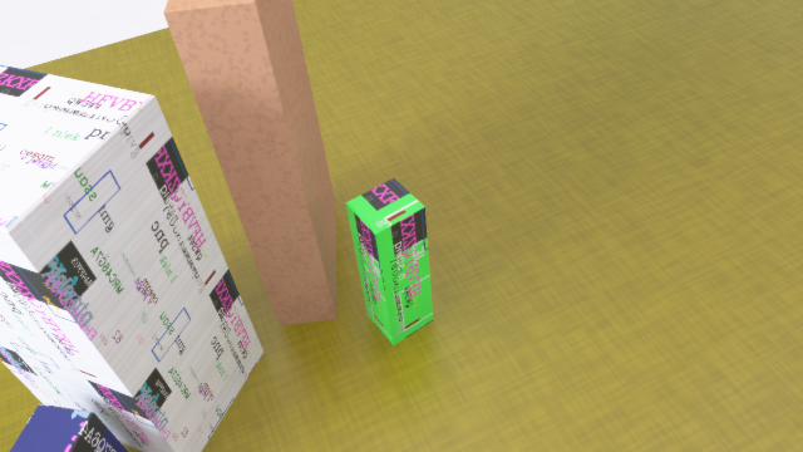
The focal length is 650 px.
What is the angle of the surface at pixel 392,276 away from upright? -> roughly 0 degrees
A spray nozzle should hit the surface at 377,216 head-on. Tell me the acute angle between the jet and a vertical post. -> roughly 0 degrees
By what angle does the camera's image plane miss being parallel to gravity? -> roughly 46 degrees
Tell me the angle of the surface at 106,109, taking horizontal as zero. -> roughly 0 degrees
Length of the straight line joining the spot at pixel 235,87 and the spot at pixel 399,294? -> roughly 11.8 centimetres
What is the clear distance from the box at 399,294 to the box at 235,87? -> roughly 1.6 centimetres
